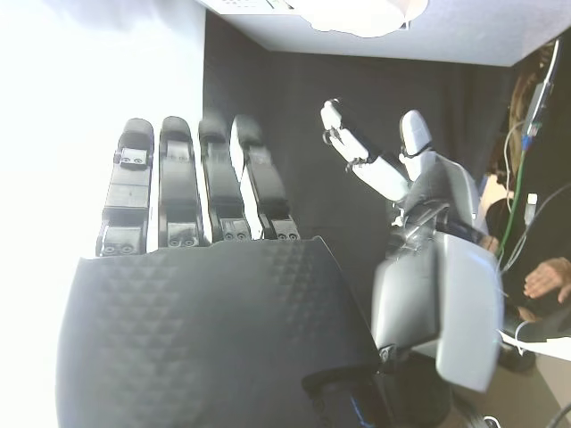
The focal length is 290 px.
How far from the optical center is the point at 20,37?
14.43 inches

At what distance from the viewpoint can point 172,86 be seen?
55.8 centimetres

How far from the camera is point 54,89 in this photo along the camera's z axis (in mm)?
406

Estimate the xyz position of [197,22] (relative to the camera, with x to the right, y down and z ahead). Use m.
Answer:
(-0.189, -0.439, 0.583)

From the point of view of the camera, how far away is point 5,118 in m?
0.366

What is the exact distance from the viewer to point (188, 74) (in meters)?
0.582

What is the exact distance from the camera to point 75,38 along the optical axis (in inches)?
16.46

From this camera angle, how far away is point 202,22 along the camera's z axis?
592 mm

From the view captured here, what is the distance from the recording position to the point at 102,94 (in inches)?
18.08

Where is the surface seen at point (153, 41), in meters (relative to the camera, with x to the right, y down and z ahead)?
(-0.252, -0.354, 0.515)

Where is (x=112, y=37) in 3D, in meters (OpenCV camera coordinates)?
(-0.296, -0.327, 0.461)

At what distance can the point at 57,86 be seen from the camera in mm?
408
